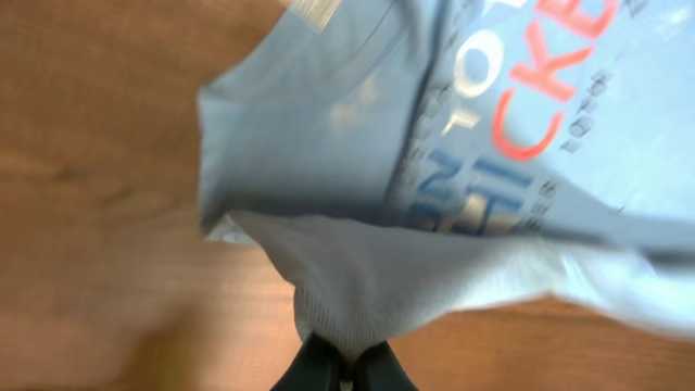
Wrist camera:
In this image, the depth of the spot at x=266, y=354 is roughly 29.9 centimetres.
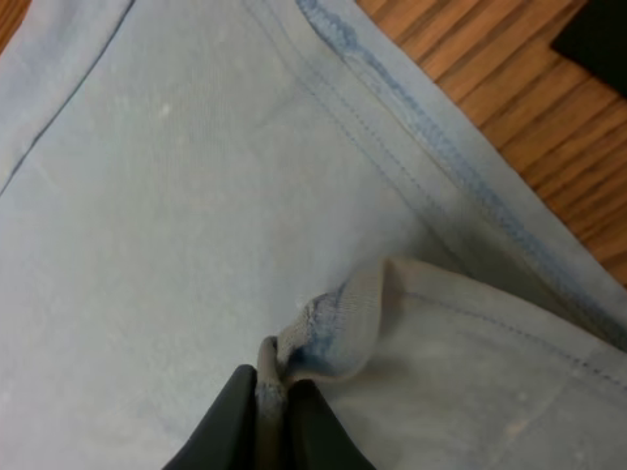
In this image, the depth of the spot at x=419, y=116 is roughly 15.0 centimetres.
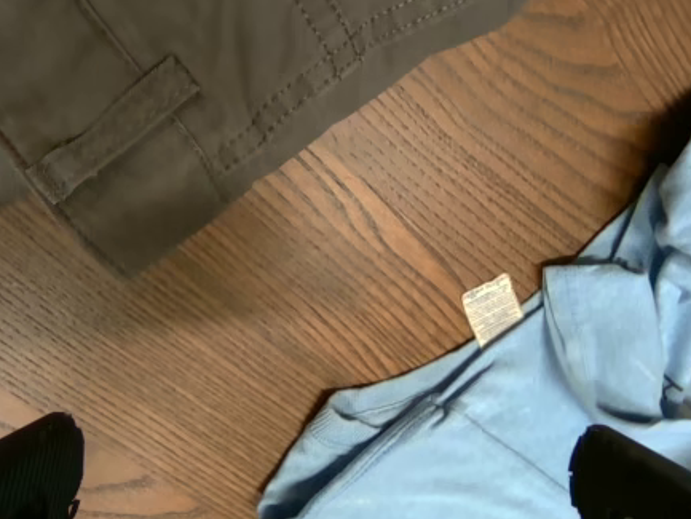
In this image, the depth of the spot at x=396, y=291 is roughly 23.9 centimetres.
